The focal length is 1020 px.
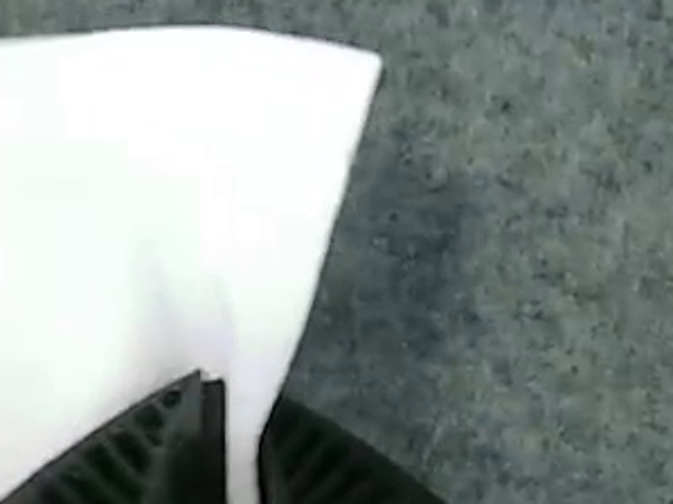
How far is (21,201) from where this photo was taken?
0.427 ft

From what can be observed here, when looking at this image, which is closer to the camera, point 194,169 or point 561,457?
point 194,169

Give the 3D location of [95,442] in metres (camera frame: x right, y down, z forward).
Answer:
(-0.027, 0.021, 0.114)

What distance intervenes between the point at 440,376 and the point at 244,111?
0.050m

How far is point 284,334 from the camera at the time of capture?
0.441ft

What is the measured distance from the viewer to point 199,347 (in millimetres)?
134

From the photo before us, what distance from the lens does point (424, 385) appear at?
0.152 m

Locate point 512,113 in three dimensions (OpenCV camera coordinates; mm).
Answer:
(26, -20, 152)

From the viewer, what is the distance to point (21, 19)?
138 millimetres

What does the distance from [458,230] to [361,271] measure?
1.6 centimetres

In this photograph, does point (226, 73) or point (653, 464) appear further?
point (653, 464)

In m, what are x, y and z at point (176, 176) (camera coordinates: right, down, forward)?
(-0.021, -0.010, 0.133)

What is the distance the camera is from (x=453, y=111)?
0.494ft

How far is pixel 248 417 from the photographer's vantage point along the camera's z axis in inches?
5.23

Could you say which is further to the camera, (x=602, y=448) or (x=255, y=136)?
(x=602, y=448)

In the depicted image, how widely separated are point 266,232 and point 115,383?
0.028m

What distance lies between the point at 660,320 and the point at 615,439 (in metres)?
0.020

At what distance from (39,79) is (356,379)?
0.061 meters

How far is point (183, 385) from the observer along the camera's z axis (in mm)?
128

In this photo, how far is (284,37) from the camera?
134mm

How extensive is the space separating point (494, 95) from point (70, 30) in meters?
0.061
